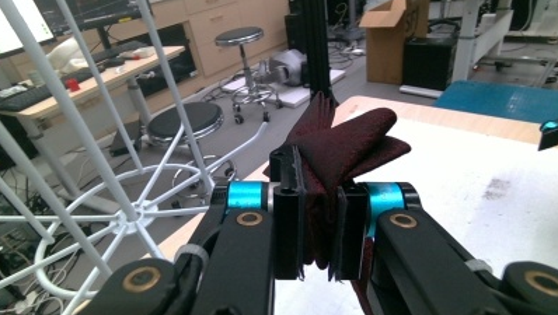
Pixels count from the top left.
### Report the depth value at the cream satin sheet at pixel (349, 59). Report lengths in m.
not in the image

